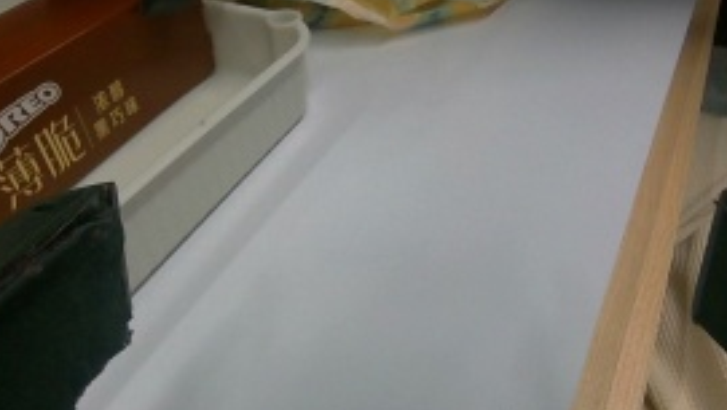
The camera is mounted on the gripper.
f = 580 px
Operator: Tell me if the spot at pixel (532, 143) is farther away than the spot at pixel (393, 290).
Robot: yes
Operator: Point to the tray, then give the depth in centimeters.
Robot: (256, 95), 22.6 centimetres
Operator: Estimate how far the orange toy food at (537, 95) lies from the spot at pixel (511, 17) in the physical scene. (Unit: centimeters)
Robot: not in view
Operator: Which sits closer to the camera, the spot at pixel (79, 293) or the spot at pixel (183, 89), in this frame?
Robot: spot at pixel (79, 293)
